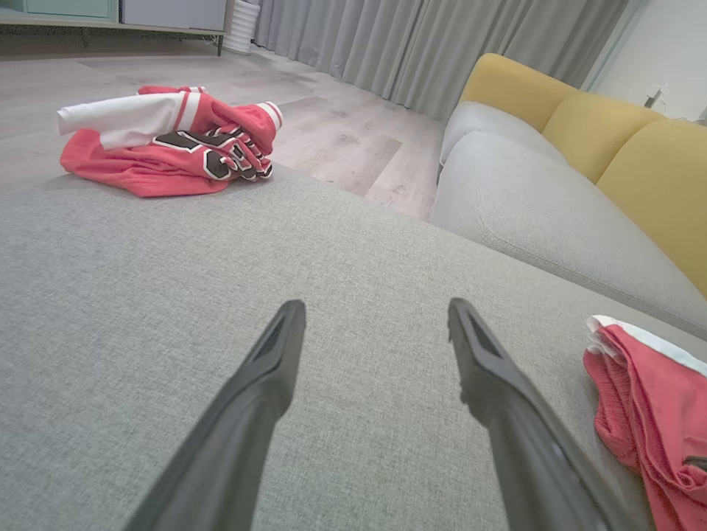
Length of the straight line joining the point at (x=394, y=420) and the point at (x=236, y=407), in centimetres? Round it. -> They're about 16 centimetres apart.
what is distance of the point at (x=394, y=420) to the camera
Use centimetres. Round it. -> Maybe 20 centimetres.
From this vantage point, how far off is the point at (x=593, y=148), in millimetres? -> Maybe 1566 millimetres.
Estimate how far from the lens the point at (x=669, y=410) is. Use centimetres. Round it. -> Looks like 20 centimetres.
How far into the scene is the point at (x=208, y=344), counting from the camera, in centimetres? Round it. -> That's 21 centimetres.
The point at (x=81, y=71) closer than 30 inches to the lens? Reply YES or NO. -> NO
